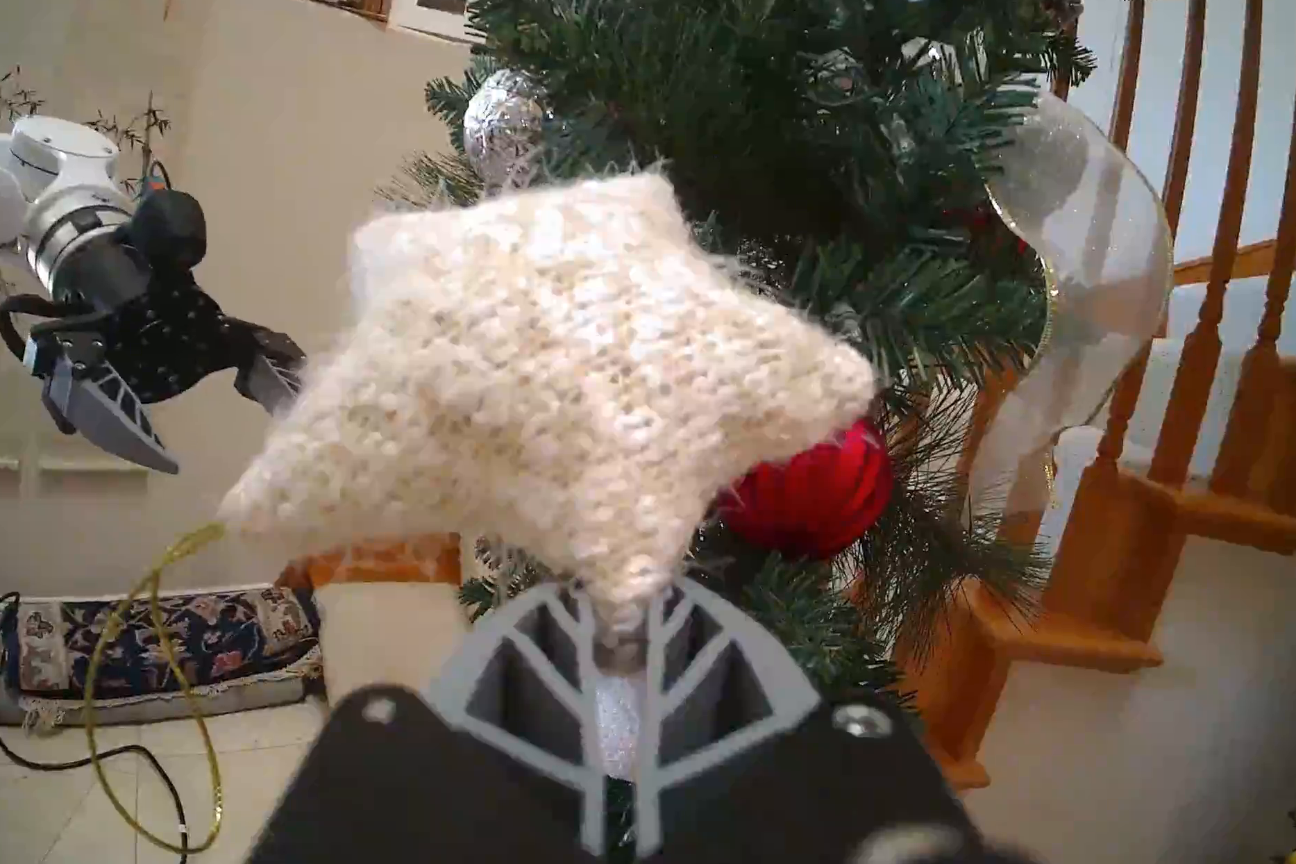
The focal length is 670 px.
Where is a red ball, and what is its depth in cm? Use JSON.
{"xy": [818, 501], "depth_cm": 25.6}
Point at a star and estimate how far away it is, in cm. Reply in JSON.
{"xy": [552, 377], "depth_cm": 11.4}
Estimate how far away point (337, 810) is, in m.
0.061
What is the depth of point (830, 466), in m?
0.255
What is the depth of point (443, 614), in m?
1.603
